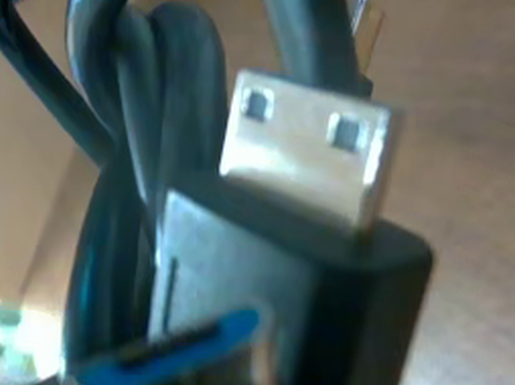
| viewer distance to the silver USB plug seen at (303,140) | 0.09 m |
